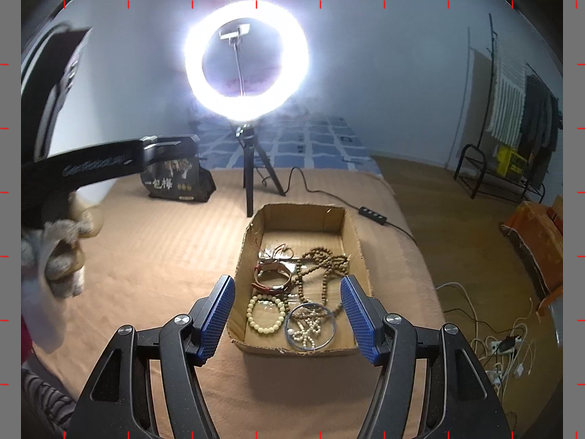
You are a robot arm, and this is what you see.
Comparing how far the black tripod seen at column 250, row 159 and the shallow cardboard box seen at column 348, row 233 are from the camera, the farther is the black tripod.
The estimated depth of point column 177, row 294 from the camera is 30 centimeters.
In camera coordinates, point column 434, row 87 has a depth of 113 centimeters.
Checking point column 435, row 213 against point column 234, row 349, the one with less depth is point column 234, row 349.
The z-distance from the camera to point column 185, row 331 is 7 centimeters.
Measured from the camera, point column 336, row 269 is 33 centimeters away.
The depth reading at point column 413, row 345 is 6 centimeters.
